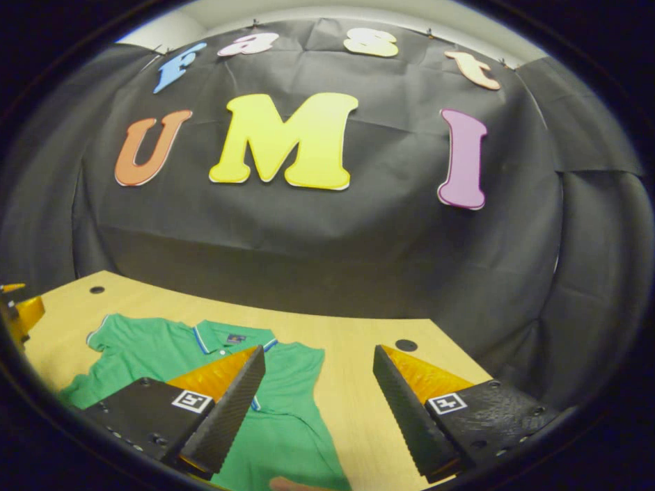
Along the camera's viewing axis, the spot at <296, 282> is 52.1 centimeters out.
In this image, the depth of the spot at <346, 275> is roughly 52.0 centimeters.
Comparing how far the spot at <493, 352> and the spot at <353, 343> are from the camera, the farther is the spot at <493, 352>.
